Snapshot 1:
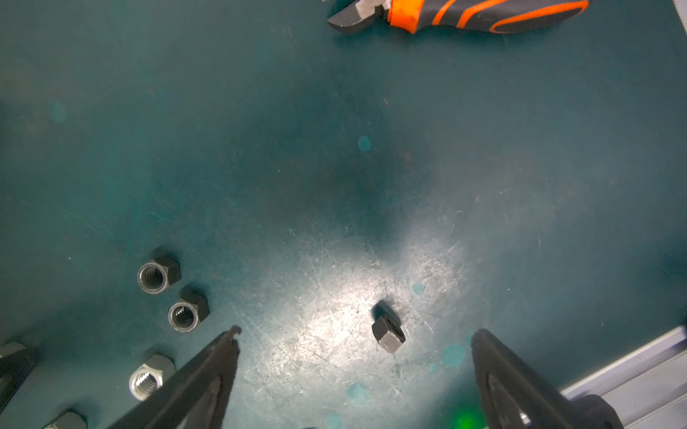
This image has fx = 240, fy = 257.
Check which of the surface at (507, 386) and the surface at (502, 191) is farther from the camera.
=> The surface at (502, 191), it's more distant.
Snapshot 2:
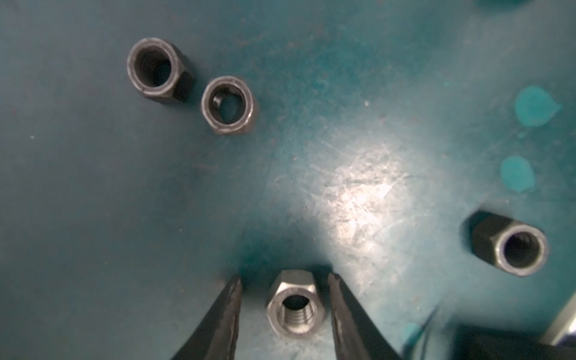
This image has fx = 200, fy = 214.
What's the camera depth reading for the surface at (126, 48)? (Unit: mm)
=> 85 millimetres.
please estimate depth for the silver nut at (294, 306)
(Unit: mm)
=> About 93 millimetres.
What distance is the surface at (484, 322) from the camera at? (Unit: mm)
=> Somewhere near 94 millimetres.
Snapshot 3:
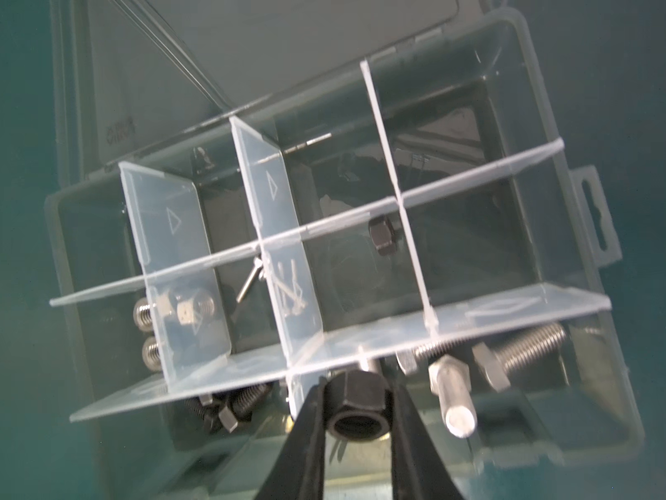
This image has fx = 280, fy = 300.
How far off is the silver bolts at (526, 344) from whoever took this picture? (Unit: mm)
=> It's 152 millimetres away.
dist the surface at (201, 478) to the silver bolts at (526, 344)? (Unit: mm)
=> They're about 216 millimetres apart.
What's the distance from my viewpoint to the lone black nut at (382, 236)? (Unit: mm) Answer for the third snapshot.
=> About 174 millimetres.
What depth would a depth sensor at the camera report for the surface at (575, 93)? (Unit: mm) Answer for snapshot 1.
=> Around 160 millimetres.
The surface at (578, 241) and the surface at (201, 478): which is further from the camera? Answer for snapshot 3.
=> That would be the surface at (201, 478).
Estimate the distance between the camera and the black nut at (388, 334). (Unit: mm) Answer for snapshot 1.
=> Estimated at 154 millimetres.
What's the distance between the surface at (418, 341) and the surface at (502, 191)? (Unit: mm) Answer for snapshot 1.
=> Somewhere around 116 millimetres.
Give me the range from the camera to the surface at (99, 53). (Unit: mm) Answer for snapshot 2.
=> Looks like 85 millimetres.
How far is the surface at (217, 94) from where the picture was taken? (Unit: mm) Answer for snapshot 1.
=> Approximately 163 millimetres.
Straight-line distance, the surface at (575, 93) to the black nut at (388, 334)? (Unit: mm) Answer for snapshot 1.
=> It comes to 193 millimetres.
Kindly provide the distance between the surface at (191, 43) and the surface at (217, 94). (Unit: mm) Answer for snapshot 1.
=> Roughly 34 millimetres.
